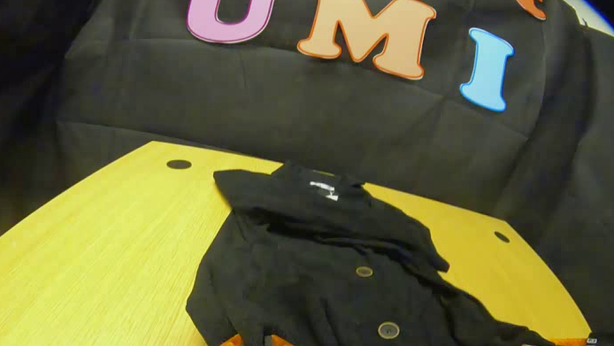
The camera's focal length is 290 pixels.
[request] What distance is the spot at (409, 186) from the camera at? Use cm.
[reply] The spot at (409, 186) appears at a camera distance of 79.4 cm.
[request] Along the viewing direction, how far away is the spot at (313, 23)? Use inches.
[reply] Looking through the camera, the spot at (313, 23) is about 26.0 in away.
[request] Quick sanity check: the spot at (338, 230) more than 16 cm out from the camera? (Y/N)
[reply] Y
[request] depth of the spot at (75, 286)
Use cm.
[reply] The distance between the lens and the spot at (75, 286) is 18.3 cm.
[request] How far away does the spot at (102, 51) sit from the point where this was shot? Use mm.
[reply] The spot at (102, 51) sits 645 mm from the camera.
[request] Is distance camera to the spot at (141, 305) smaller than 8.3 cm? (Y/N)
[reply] N
